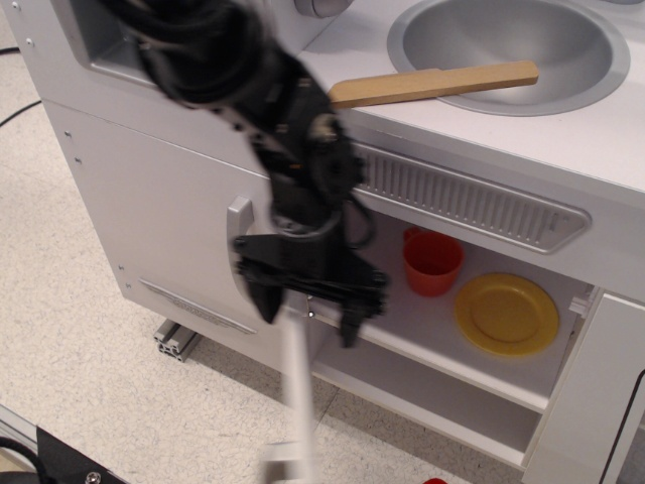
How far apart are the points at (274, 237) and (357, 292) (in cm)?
6.6
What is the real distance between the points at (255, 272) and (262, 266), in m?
0.006
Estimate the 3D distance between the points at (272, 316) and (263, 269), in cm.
4.5
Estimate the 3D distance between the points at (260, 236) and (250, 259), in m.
0.017
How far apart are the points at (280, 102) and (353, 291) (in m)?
0.156
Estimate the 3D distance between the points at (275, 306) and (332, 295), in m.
0.057
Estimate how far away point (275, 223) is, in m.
0.346
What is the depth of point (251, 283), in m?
0.402
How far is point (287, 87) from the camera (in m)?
0.260
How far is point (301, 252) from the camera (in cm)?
36.2
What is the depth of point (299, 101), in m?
0.259
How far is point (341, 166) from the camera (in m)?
0.322
